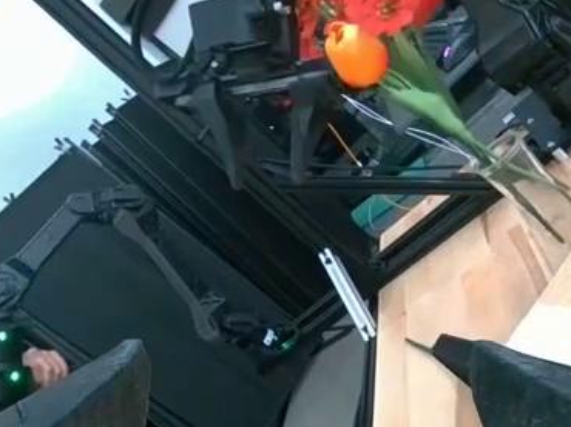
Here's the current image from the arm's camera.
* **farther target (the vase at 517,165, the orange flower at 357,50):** the vase
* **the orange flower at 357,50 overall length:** 4.6 centimetres
